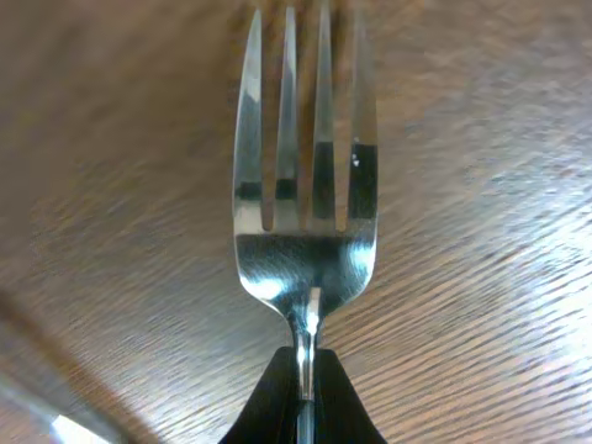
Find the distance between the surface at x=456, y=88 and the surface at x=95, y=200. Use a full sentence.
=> distance from the surface at x=456, y=88 to the surface at x=95, y=200 is roughly 83 mm
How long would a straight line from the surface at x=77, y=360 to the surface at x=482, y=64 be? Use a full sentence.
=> The surface at x=77, y=360 and the surface at x=482, y=64 sit about 126 mm from each other.
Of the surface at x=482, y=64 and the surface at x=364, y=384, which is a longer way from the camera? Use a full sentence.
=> Comparing how far the surface at x=482, y=64 and the surface at x=364, y=384 are from the camera, the farther is the surface at x=364, y=384.
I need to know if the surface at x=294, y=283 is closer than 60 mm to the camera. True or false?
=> False.
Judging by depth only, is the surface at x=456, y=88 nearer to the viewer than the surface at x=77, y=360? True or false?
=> True.
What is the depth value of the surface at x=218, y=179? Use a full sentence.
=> The camera sees the surface at x=218, y=179 at a depth of 89 mm.
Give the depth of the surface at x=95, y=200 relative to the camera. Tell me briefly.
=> The depth of the surface at x=95, y=200 is 95 mm.
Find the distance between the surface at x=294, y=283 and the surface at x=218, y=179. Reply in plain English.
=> Straight-line distance, the surface at x=294, y=283 to the surface at x=218, y=179: 28 mm.
